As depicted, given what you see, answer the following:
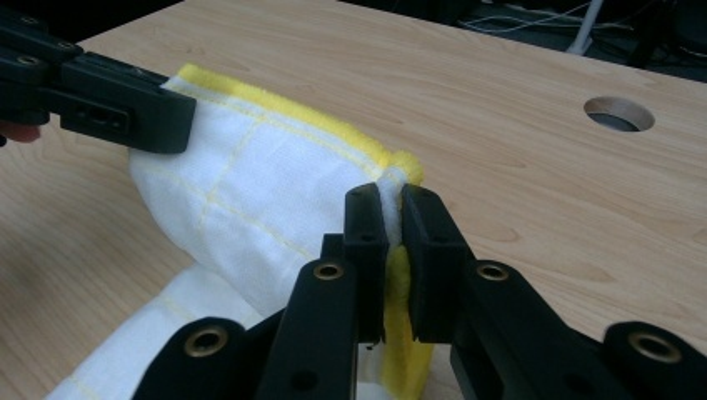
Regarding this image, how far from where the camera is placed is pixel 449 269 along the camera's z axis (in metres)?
0.074

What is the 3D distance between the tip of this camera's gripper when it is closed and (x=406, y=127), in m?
0.193

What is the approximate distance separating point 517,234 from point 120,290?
0.760 ft

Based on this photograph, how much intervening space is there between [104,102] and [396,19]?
392mm

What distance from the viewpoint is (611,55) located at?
60.43 inches

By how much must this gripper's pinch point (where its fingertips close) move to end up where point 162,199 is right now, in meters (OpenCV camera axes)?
(-0.076, -0.007, 0.016)

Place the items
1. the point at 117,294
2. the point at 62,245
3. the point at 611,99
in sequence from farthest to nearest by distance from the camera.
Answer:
the point at 611,99, the point at 62,245, the point at 117,294

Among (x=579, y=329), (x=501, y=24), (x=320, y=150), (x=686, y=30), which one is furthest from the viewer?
(x=501, y=24)

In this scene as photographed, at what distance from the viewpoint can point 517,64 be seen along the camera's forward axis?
353 mm

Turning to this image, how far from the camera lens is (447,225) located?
3.12 inches

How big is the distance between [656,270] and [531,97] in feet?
0.567

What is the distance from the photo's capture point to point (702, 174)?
242 mm

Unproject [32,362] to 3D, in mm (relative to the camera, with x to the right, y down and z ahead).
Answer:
(-158, 80, 178)

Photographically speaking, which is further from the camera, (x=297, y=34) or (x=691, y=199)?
(x=297, y=34)

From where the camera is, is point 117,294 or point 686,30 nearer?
point 117,294

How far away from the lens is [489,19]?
6.118ft

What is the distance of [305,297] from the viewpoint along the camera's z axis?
0.204ft

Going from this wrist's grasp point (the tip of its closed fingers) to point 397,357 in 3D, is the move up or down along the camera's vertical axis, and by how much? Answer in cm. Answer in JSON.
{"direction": "down", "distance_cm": 3.2}

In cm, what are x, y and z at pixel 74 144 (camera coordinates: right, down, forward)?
(-23.2, -4.6, 29.9)

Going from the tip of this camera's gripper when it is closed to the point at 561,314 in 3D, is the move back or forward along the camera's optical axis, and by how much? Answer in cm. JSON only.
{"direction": "forward", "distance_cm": 6.9}

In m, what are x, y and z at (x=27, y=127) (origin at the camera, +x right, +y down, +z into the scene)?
(-0.127, -0.028, 0.141)

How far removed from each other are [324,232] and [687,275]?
212 millimetres

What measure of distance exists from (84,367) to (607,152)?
1.115 feet

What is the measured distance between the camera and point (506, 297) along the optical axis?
6.4 cm

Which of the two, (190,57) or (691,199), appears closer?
(691,199)

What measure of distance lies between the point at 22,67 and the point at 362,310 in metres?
0.124

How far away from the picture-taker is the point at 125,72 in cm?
13.0
